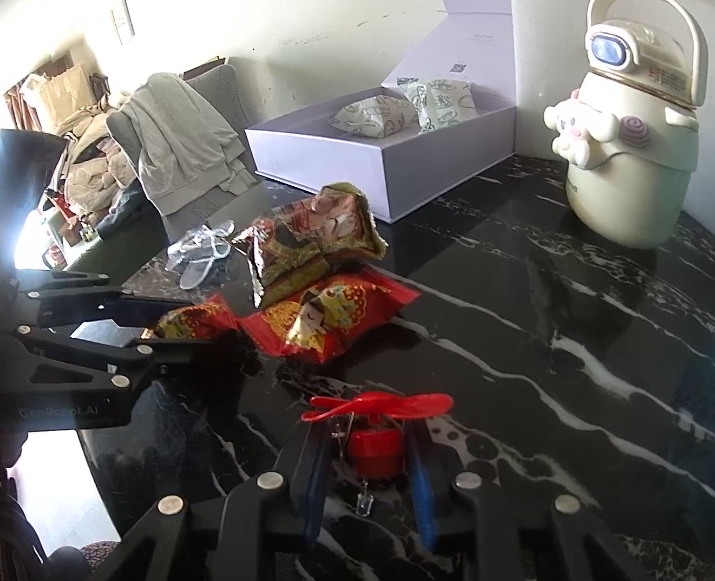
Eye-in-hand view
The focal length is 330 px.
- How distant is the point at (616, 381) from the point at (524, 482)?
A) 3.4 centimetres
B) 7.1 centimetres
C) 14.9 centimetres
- B
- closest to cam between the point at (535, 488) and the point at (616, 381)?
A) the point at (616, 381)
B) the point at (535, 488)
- B
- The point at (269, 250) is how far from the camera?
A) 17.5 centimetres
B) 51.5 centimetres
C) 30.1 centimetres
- A
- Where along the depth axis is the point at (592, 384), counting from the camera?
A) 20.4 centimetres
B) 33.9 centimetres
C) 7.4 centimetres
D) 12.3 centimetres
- D
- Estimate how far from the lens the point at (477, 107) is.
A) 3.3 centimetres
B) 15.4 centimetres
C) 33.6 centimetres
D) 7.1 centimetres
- C
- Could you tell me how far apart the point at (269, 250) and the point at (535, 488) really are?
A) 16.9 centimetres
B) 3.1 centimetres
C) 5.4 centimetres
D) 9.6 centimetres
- A
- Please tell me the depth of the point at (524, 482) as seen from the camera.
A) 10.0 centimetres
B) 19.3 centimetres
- A
